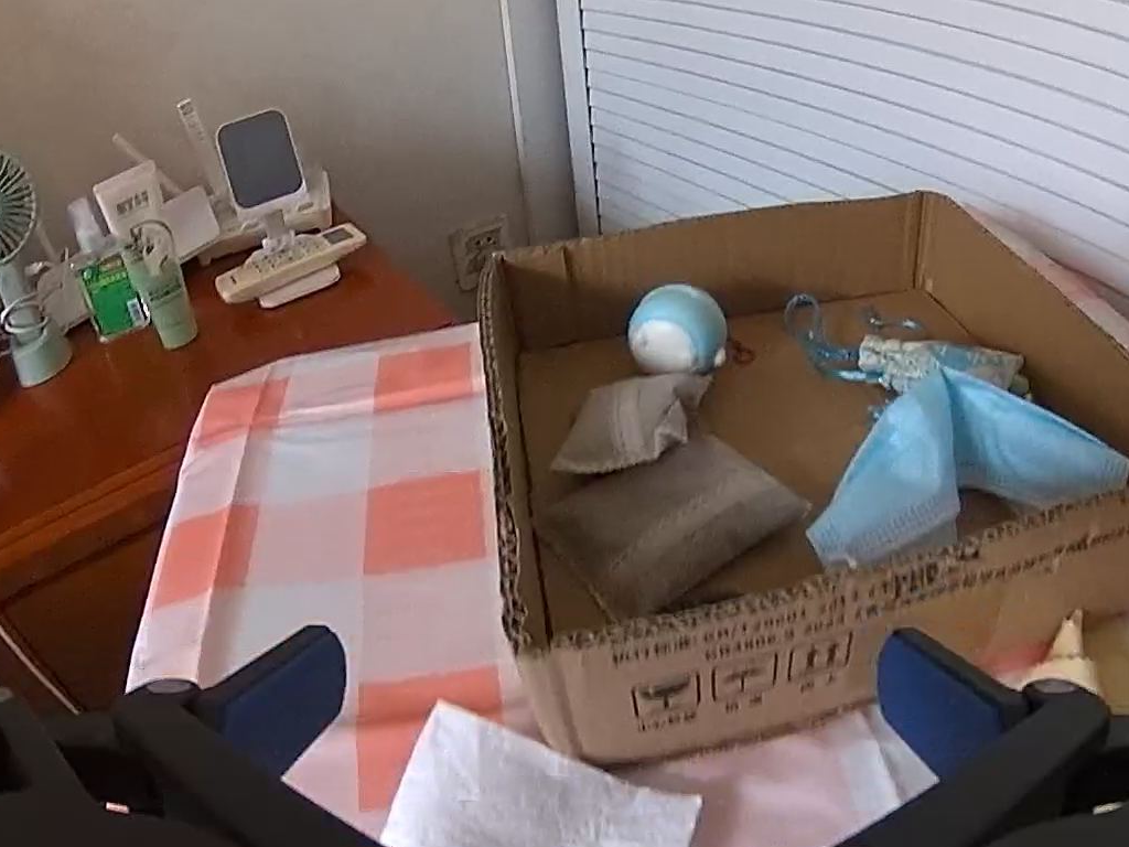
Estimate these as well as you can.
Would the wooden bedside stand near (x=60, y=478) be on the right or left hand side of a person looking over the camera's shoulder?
left
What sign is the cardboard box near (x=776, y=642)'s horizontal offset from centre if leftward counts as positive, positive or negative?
negative
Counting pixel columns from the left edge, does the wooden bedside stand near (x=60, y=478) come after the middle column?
no
